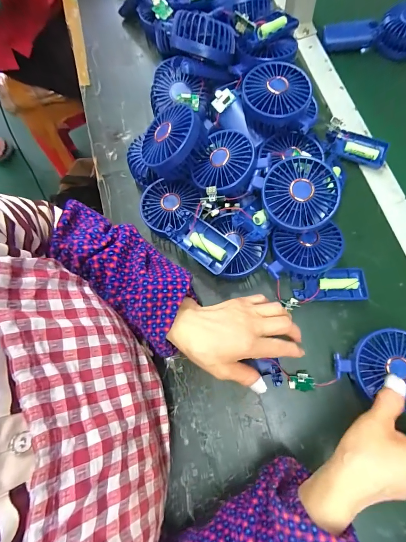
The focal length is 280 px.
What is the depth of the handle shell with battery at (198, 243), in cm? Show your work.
Endpoints: (169, 229), (224, 271)
Actual size ~ 8.7 cm
Size in the image = sqrt((224 - 169)**2 + (271 - 229)**2) = 69 px
Depth = focal length * actual size / size in the image = 280 * 8.7 / 69 = 35.3 cm
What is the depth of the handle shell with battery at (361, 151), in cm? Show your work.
Endpoints: (327, 136), (387, 152)
Actual size ~ 9.5 cm
Size in the image = sqrt((387 - 327)**2 + (152 - 136)**2) = 62 px
Depth = focal length * actual size / size in the image = 280 * 9.5 / 62 = 42.9 cm
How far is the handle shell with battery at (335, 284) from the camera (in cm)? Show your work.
Endpoints: (293, 288), (366, 286)
Actual size ~ 9.8 cm
Size in the image = sqrt((366 - 293)**2 + (288 - 286)**2) = 73 px
Depth = focal length * actual size / size in the image = 280 * 9.8 / 73 = 37.6 cm
